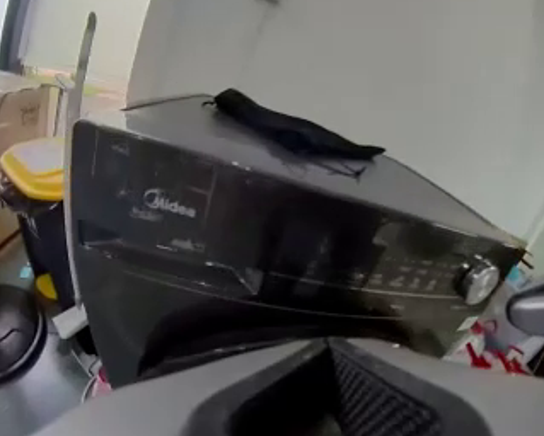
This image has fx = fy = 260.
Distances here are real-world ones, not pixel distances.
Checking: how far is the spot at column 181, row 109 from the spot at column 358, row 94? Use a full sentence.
The distance from the spot at column 181, row 109 to the spot at column 358, row 94 is 71.8cm.
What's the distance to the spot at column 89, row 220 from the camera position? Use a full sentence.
In camera coordinates, the spot at column 89, row 220 has a depth of 22.1cm.
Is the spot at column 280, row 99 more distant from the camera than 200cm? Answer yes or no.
No
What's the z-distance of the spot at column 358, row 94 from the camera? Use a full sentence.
Seen from the camera, the spot at column 358, row 94 lies at a depth of 83.3cm.
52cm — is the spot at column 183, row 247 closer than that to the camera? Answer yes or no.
Yes
